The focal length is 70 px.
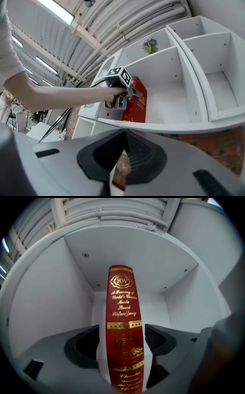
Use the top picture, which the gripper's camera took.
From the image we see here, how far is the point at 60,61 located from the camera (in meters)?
2.343

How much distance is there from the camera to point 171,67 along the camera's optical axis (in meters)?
0.320

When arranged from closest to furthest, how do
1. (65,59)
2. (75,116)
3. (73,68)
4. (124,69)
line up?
(124,69) < (75,116) < (65,59) < (73,68)

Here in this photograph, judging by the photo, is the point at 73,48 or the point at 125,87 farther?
the point at 73,48

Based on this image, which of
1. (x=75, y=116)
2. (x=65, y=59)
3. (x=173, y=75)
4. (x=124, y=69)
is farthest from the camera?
(x=65, y=59)

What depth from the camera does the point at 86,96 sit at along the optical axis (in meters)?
0.175

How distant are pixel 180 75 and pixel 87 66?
2152 millimetres

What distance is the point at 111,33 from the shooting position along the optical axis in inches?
48.87

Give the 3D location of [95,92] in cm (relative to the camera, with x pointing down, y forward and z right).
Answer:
(-1.4, 19.4, -7.4)

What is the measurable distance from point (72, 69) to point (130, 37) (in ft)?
9.544

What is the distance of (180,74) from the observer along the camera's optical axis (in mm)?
340

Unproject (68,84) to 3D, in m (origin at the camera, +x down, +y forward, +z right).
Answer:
(-0.682, 3.411, -2.931)

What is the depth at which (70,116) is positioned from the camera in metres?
1.983

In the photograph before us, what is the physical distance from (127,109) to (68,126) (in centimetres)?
216.0

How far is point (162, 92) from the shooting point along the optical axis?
442 millimetres

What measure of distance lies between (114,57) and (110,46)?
1.007 metres

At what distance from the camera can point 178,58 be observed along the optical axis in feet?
0.877

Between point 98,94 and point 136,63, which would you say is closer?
point 98,94

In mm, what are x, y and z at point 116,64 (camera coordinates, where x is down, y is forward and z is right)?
(-247, 499, -48)

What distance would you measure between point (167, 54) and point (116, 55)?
1.433 feet

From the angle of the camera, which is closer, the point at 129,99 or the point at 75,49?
the point at 129,99

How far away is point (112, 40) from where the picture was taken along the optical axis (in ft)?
3.739

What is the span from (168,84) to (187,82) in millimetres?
209
